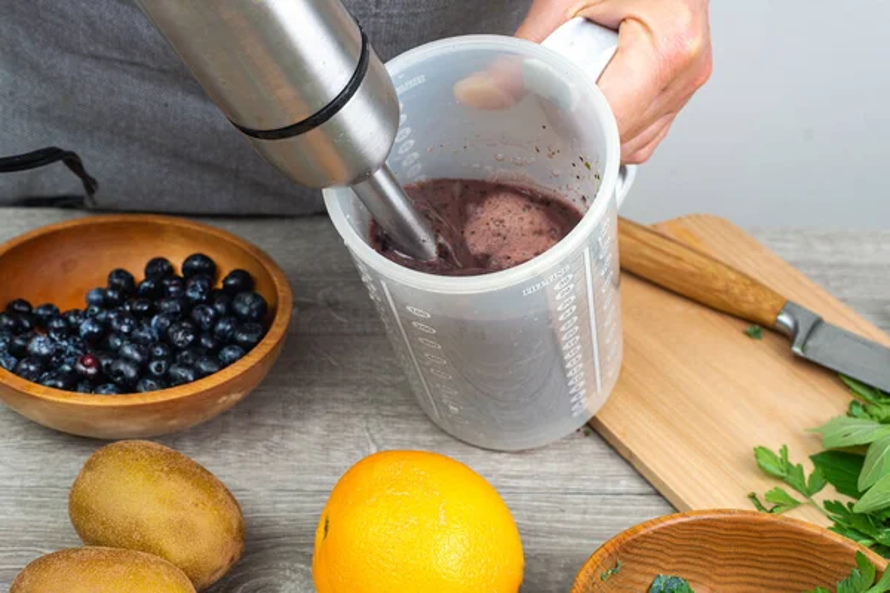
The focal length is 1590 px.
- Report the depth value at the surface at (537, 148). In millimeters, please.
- About 721 millimeters.
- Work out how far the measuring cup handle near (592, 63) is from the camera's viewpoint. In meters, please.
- About 0.682 meters.
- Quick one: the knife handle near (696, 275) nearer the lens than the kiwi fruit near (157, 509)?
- No.
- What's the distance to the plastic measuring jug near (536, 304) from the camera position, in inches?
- About 25.7 inches.
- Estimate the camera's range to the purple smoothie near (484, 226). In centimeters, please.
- About 72.0 centimeters.
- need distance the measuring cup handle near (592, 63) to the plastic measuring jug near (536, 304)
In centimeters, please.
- About 11.1 centimeters.
